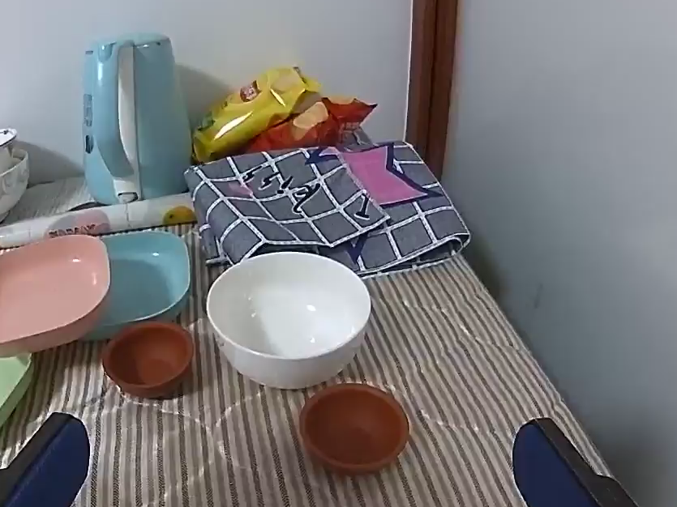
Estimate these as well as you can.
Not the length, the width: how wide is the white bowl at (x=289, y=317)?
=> Roughly 11.8 centimeters.
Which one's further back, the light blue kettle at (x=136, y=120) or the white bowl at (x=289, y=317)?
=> The light blue kettle.
